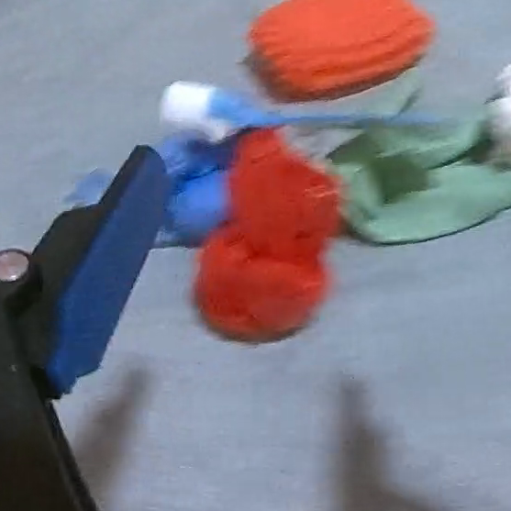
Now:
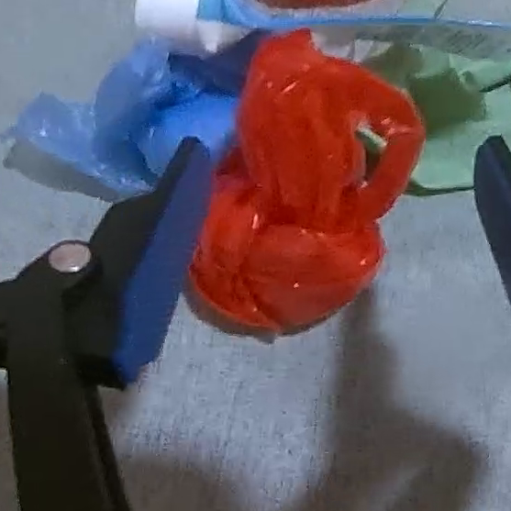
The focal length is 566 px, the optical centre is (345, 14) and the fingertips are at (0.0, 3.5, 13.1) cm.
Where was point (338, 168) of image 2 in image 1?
[286, 220]
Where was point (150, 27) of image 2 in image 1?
[174, 122]
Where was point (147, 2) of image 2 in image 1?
[170, 106]
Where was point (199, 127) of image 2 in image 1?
[211, 193]
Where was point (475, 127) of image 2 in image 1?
[424, 195]
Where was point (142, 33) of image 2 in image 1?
[168, 126]
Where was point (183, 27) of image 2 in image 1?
[197, 123]
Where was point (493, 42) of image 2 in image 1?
[441, 128]
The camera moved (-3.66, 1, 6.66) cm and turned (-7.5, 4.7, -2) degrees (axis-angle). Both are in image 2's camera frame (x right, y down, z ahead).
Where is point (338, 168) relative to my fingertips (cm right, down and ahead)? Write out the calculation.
Match in image 1: (286, 220)
Lens distortion: large, but it has little effect on this depth
Without the rotation = (286, 220) rotated by (7.5, -4.7, 2) degrees = (236, 139)
Disparity in x = 236 - 338 = -102 px
Pixels from centre = 236 - 345 = -109 px
Depth = (focal length * move right - pixels from centre * move ahead) / disparity = (566 * (-3.66) - (-109) * 6.66) / (-102) = (-2071.56 - (-725.94)) / (-102) = -1345.62 / (-102) = 13.2 cm
Right of the camera = (x - centre x) * depth / focal length = (338 - 345) * 13.2 / 566 = -0.2 cm
Down from the camera = (y - centre y) * depth / focal length = (168 - 14) * 13.2 / 566 = 3.6 cm
From the fingertips = (right, down, depth) - fingertips = (-0.2, 3.6, 13.2) - (0.0, 3.5, 13.1) = (-0.2, 0.1, 0.1) cm
Between the fingers? yes
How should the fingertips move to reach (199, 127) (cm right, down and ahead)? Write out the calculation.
Match in image 1: (211, 193)
Lens distortion: too large to triangulate
Estimated depth: about 17.6 cm
Right of the camera: about -4.7 cm
Down from the camera: about 3.6 cm
From the fingertips = (right, down, depth) - fingertips = (-4.7, 3.6, 17.6) - (0.0, 3.5, 13.1) = (-4.7, 0.1, 4.5) cm
Between the fingers? no
